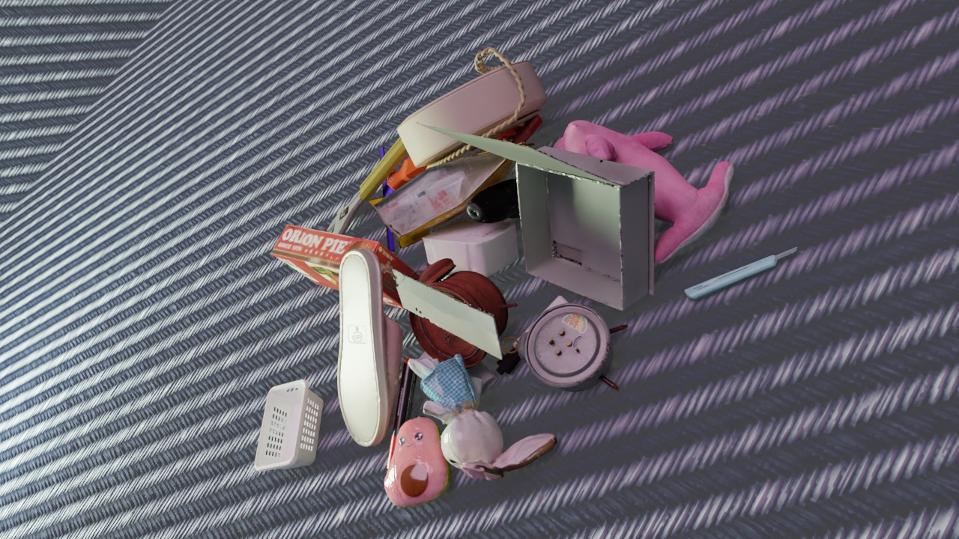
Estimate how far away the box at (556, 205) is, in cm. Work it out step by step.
Edges: (468, 82), (651, 294)
Physical size across the view ≈ 30.5 cm
Size in the image = √((651 − 468)² + (294 − 82)²) = 280 px
Focal length ≈ 690 px
Distance from the camera = focal length × physical size / size in the image = 690 × 30.5 / 280 = 75.2 cm
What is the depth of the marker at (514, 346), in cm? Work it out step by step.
Edges: (560, 295), (498, 372)
Physical size across the view ≈ 12.6 cm
Size in the image = √((560 − 498)² + (372 − 295)²) = 99 px
Distance from the camera = focal length × physical size / size in the image = 690 × 12.6 / 99 = 87.8 cm
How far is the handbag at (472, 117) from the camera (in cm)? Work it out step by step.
Edges: (401, 142), (538, 78)
Physical size across the view ≈ 21.5 cm
Size in the image = √((538 − 401)² + (142 − 78)²) = 151 px
Distance from the camera = focal length × physical size / size in the image = 690 × 21.5 / 151 = 98.2 cm
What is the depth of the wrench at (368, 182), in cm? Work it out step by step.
Edges: (403, 144), (332, 233)
Physical size across the view ≈ 19.3 cm
Size in the image = √((403 − 332)² + (233 − 144)²) = 114 px
Distance from the camera = focal length × physical size / size in the image = 690 × 19.3 / 114 = 116.8 cm
